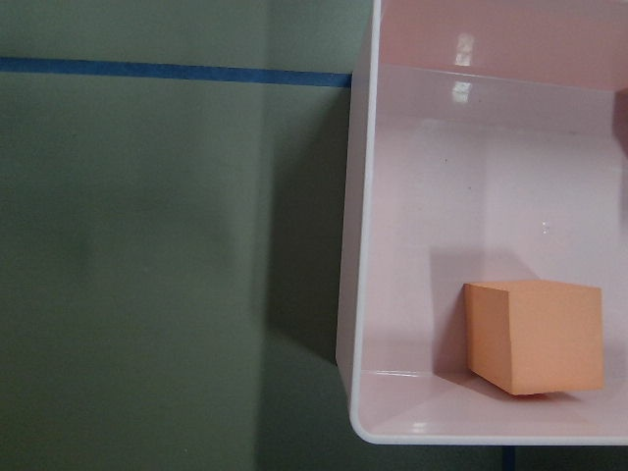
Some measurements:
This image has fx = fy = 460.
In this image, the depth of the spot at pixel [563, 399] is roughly twenty-nine centimetres.
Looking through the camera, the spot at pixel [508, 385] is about twenty-eight centimetres away.
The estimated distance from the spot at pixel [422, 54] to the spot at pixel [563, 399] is twenty-five centimetres.
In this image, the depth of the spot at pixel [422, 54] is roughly thirty-two centimetres.
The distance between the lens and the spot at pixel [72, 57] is thirty-one centimetres.
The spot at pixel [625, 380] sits thirty-four centimetres from the camera.
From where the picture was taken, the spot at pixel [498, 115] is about thirty-four centimetres away.
